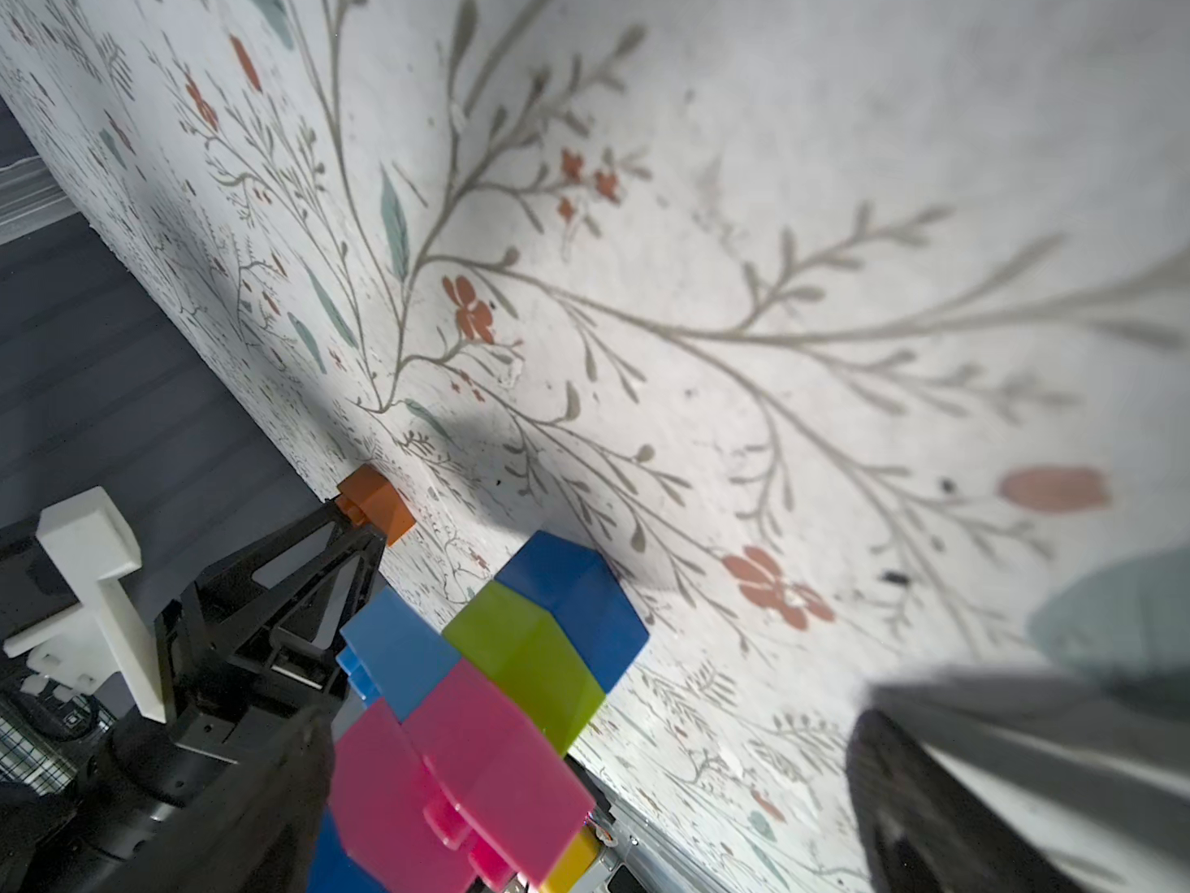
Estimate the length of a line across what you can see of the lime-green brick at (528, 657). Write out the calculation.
Physical size ~ 4.2 cm
Edges: (472, 600), (589, 719)
Size in the image = sqrt((589 - 472)**2 + (719 - 600)**2) = 167 px
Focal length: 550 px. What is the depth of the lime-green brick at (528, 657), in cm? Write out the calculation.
Depth = focal length * physical size / size in the image = 550 * 4.2 / 167 = 13.8 cm
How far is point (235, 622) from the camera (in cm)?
24.6
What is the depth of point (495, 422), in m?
0.14
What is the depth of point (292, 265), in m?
0.18
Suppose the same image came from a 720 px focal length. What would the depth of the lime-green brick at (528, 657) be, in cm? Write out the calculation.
Depth = focal length * physical size / size in the image = 720 * 4.2 / 167 = 18.1 cm
